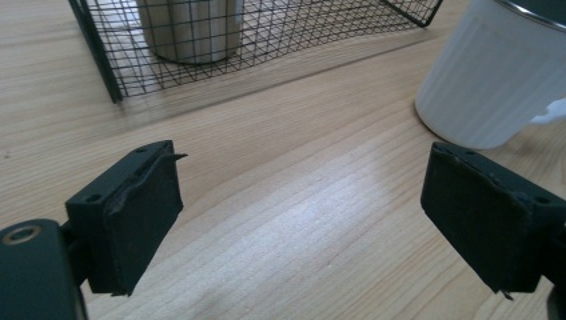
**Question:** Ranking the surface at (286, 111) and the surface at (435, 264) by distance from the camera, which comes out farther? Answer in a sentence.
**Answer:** Comparing the surface at (286, 111) with the surface at (435, 264), the object at greater depth is the surface at (286, 111).

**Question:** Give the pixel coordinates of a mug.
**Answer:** (495, 80)

